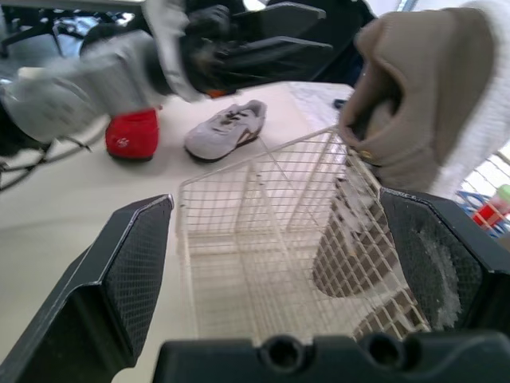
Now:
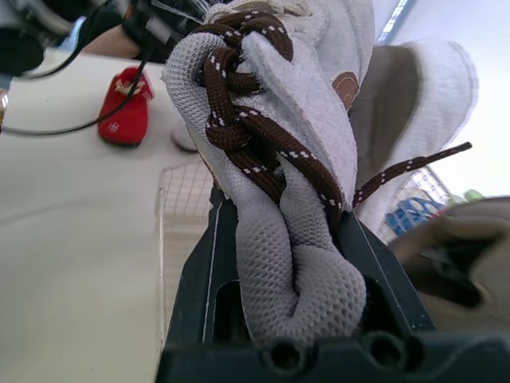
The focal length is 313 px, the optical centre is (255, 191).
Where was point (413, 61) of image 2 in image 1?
[484, 22]
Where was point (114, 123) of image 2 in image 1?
[122, 138]
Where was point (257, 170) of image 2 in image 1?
moved
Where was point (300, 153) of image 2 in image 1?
moved
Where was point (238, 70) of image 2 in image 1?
moved
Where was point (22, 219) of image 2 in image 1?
[31, 252]
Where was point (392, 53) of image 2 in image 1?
[454, 15]
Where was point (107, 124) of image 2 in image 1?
[115, 141]
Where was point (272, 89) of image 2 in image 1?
moved
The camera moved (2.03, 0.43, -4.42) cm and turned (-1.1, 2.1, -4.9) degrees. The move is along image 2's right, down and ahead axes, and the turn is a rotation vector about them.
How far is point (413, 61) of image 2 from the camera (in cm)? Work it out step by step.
Match in image 1: (484, 22)
Lens distortion: small
Corrected for the turn = (484, 22) rotated by (1.1, -2.1, 4.9) degrees = (482, 38)
Disparity in x = 482 - 413 = 69 px
Pixels from centre = 482 - 255 = 227 px
Depth = (focal length · move right - pixels from centre · move ahead) / disparity = (313 · 2.03 - 227 · (-4.42)) / 69 = (635.39 - (-1003.34)) / 69 = 1638.73 / 69 = 23.7 cm
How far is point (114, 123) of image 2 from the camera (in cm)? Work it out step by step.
Match in image 1: (122, 138)
Lens distortion: small
Corrected for the turn = (122, 138) rotated by (1.1, -2.1, 4.9) degrees = (113, 119)
Disparity in y = 119 - 123 = -4 px, too small to triangulate
Depth ≈ 46.6 cm
